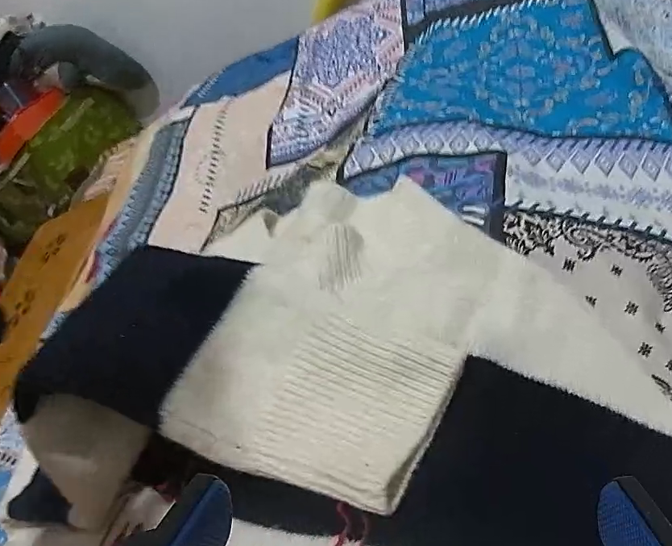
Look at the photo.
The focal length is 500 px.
Q: Identify the one closer to the camera: the spot at pixel column 553, row 202 or the spot at pixel column 560, row 285.
A: The spot at pixel column 560, row 285.
Q: Where in the image do you see the patchwork quilt, and how far from the camera (in meters)?
A: column 508, row 69, 0.450 metres
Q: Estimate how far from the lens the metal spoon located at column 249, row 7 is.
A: Not visible.
